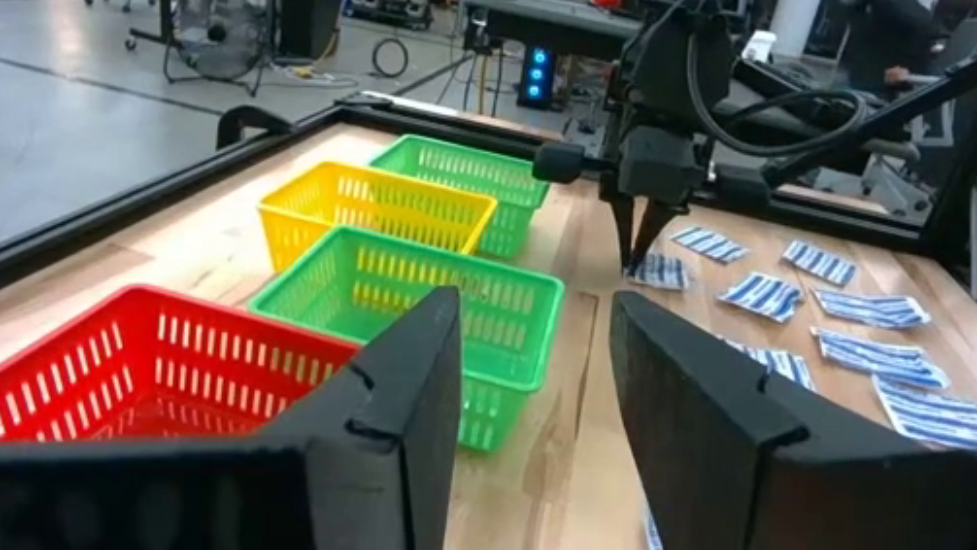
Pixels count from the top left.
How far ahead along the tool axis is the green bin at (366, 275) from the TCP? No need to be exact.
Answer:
The green bin at (366, 275) is 0.29 meters ahead.
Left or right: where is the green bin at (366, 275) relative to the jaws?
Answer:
Left, that's it.
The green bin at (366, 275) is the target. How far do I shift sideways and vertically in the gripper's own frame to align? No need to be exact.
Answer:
Go 0.09 meters left and 0.14 meters down.
